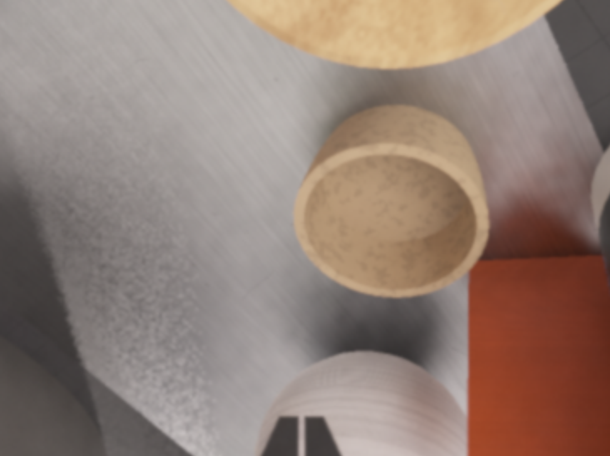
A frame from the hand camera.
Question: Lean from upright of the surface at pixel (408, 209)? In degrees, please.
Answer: Approx. 90 degrees

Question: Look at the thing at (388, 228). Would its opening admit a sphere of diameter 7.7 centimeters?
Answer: No

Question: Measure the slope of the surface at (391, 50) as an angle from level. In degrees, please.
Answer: Approx. 46 degrees

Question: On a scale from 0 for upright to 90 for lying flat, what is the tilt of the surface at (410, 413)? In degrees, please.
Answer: Approx. 1 degree

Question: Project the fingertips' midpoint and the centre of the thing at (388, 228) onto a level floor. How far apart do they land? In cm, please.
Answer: Approx. 1.0 centimeters

